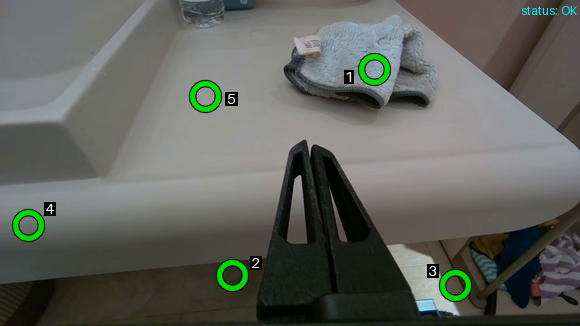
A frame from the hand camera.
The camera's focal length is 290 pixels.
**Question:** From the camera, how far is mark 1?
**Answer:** Around 259 mm

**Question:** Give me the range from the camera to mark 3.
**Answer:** Around 979 mm

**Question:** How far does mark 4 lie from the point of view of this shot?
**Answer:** Around 193 mm

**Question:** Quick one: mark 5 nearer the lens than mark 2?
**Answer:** Yes

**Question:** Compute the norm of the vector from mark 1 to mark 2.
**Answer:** Around 895 mm

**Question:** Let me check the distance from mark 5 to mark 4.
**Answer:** Around 175 mm

